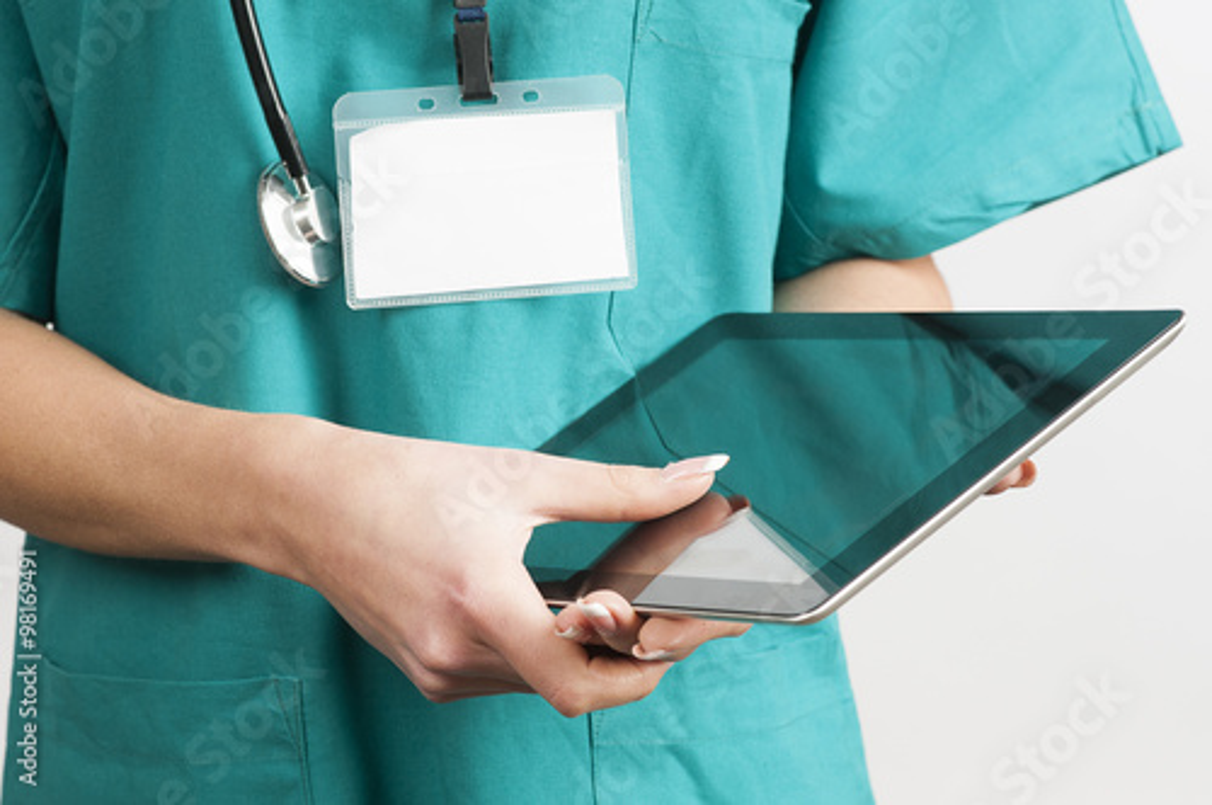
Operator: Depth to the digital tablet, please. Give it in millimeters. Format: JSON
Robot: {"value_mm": 672}
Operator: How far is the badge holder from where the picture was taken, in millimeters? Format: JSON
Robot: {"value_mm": 714}
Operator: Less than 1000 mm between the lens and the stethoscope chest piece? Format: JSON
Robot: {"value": true}
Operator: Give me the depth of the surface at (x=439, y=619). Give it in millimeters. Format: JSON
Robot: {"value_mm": 639}
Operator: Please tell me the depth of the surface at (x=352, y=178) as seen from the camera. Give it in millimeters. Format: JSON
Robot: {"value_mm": 706}
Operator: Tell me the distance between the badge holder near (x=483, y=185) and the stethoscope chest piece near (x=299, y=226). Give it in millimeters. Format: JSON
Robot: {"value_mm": 65}
